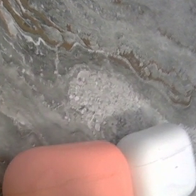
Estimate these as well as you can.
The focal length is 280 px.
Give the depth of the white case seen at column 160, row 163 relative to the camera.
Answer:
143 millimetres.
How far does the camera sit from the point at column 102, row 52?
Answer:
About 163 millimetres.
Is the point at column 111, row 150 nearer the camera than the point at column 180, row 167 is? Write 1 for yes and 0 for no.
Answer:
1
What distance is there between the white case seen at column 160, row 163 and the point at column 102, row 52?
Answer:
About 68 millimetres apart.
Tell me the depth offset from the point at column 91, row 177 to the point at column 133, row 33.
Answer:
by 86 millimetres
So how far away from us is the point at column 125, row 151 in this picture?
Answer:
Its depth is about 137 millimetres.
